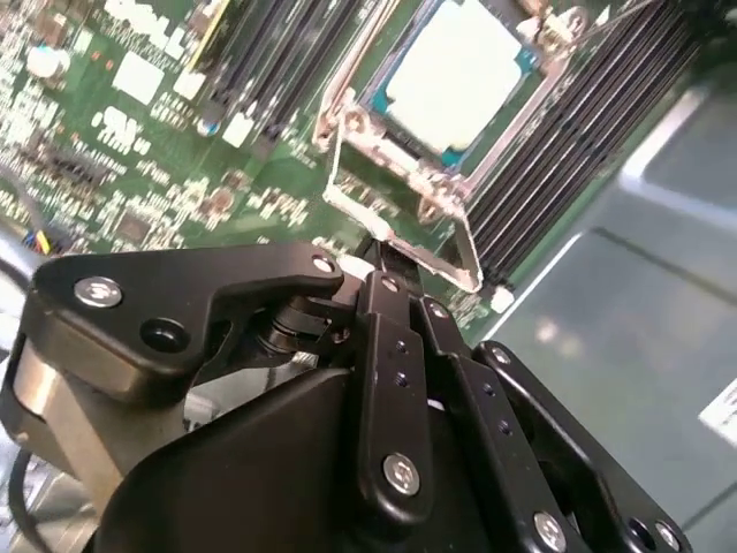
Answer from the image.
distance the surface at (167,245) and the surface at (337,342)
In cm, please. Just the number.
11.1
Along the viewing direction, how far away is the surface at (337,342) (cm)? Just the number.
11.3
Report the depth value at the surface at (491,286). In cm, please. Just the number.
20.5
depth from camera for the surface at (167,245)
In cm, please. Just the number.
18.9
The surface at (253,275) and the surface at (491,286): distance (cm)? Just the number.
13.7
